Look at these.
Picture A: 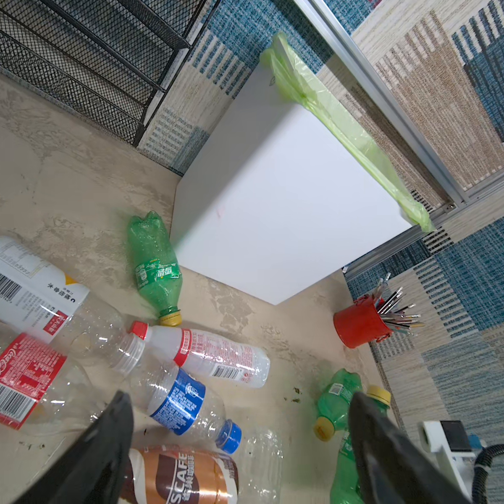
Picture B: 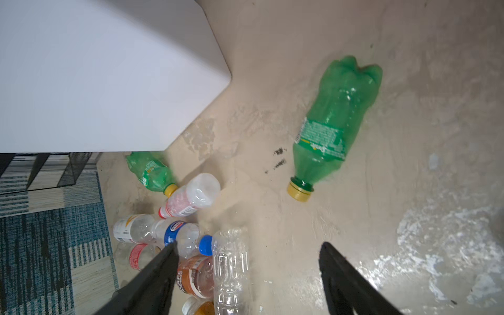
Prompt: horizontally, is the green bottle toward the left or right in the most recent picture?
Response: Right

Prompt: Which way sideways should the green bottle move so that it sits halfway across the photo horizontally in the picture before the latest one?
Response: Right

